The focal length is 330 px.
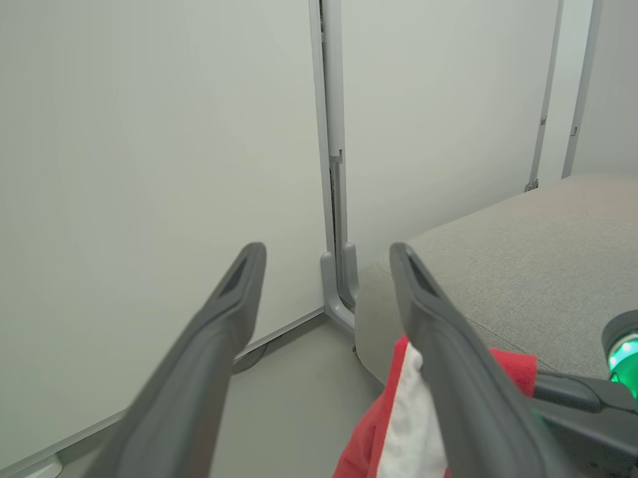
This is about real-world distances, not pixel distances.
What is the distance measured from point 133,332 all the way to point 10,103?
41.6cm

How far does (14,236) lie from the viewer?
0.48 metres

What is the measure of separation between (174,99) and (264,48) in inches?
7.67

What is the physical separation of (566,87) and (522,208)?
2.731 feet

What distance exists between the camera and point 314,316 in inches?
35.41

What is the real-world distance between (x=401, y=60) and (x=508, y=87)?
1.733ft

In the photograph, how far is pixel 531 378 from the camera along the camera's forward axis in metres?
0.13

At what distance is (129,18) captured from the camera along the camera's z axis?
18.79 inches

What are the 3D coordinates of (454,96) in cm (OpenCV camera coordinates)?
(40.6, -42.5, 92.4)

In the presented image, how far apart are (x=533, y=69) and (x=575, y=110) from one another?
0.23 metres

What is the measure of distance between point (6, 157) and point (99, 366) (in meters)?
0.39

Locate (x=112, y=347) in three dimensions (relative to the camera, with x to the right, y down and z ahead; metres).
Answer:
(-0.380, 0.201, 0.614)

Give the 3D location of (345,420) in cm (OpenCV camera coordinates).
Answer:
(5.6, 37.7, 67.2)

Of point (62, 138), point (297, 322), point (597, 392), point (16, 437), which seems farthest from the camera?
point (297, 322)

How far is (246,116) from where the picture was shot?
623 millimetres

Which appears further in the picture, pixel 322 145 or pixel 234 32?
pixel 322 145

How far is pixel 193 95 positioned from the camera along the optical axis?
0.56 m

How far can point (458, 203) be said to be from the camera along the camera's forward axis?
1115 millimetres

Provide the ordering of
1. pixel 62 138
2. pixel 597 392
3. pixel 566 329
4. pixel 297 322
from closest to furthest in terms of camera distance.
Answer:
pixel 597 392, pixel 566 329, pixel 62 138, pixel 297 322

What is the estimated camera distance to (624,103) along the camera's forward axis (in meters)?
0.98

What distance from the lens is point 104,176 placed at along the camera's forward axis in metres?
0.53

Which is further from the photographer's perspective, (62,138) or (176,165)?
(176,165)

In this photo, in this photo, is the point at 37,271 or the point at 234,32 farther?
the point at 234,32
